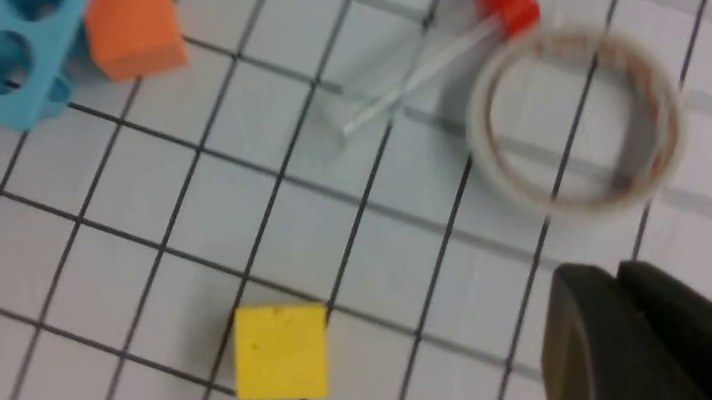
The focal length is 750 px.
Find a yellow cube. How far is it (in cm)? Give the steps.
Pixel: (280, 338)
Opposite edges: (236, 353), (326, 350)
Apparent span = √((326 − 236)² + (353 − 350)²) = 90 px
Real span ≈ 3.5 cm
Distance from the camera = focal length × real span / apparent span = 750 × 3.5 / 90 = 29.2 cm
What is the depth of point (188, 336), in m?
0.33
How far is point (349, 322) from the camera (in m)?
0.33
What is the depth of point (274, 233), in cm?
33.7
